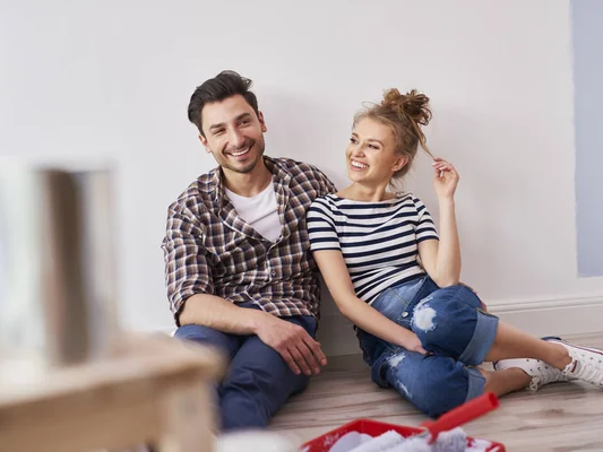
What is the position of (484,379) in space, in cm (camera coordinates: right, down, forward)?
(36, 30, 143)

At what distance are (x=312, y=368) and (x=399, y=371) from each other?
178 mm

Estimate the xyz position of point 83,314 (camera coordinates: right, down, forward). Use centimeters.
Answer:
(-15, 6, 49)

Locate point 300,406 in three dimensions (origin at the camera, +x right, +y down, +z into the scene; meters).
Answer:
(0.00, 0.37, 1.49)

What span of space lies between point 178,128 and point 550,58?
40.3 inches

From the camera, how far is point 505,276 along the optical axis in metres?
1.99

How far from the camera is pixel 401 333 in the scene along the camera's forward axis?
1.49 meters

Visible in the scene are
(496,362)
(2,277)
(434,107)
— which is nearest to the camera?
(2,277)

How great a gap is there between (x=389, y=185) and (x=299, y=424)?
720 mm

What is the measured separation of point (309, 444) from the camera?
1123 mm

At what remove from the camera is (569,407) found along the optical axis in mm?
1406

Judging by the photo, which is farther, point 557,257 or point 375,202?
point 557,257

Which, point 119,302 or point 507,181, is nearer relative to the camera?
point 119,302

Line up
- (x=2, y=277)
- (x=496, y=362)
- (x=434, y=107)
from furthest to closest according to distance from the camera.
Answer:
1. (x=434, y=107)
2. (x=496, y=362)
3. (x=2, y=277)

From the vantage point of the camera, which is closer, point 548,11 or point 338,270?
point 338,270

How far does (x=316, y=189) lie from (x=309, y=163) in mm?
133

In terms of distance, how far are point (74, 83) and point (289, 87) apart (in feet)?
1.71

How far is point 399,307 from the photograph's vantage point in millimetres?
1579

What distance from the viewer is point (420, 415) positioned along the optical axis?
1422mm

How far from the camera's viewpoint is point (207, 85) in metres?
1.65

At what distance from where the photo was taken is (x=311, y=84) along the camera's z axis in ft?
6.00

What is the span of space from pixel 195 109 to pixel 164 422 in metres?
1.25

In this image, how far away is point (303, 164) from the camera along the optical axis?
177cm
